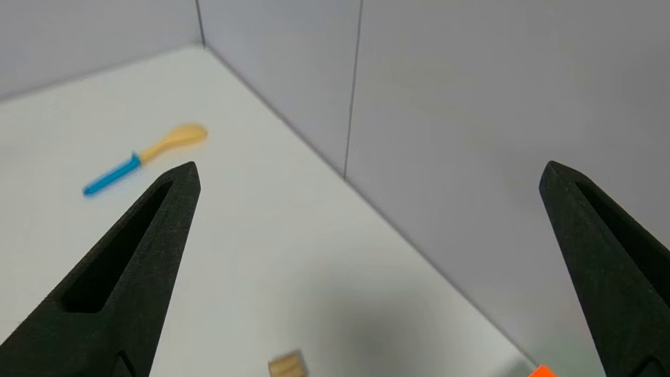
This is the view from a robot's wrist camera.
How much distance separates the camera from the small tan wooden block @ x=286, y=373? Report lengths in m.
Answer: 0.410 m
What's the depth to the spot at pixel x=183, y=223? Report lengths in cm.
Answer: 11.6 cm
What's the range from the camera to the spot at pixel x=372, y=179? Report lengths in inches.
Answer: 21.2 in
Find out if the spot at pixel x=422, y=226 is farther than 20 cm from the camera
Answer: yep
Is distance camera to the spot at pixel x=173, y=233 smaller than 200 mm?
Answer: yep
